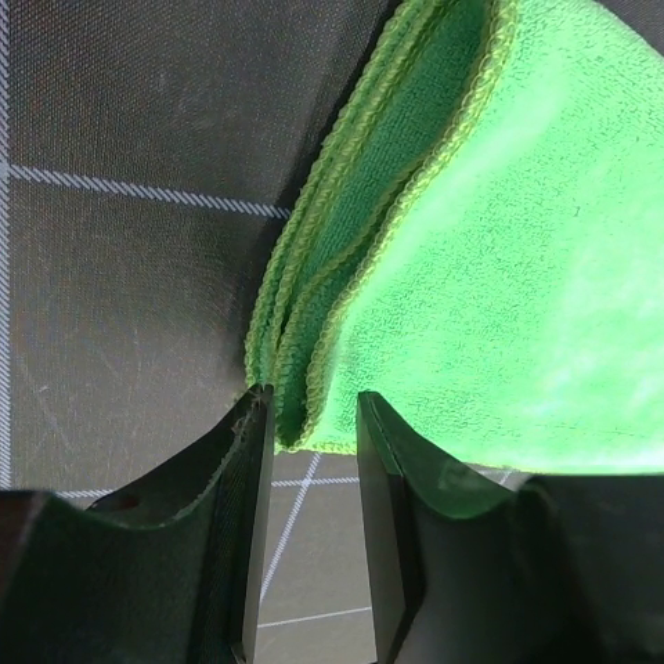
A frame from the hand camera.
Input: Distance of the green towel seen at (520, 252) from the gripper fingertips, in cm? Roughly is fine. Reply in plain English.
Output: Roughly 7 cm.
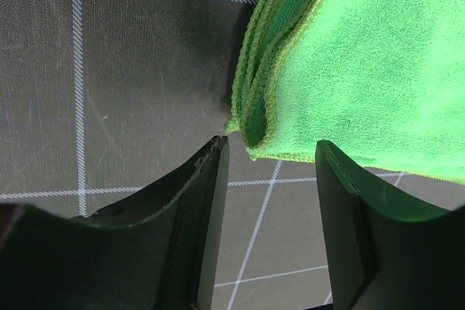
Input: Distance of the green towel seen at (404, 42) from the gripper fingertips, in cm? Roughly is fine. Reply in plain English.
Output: Roughly 8 cm.
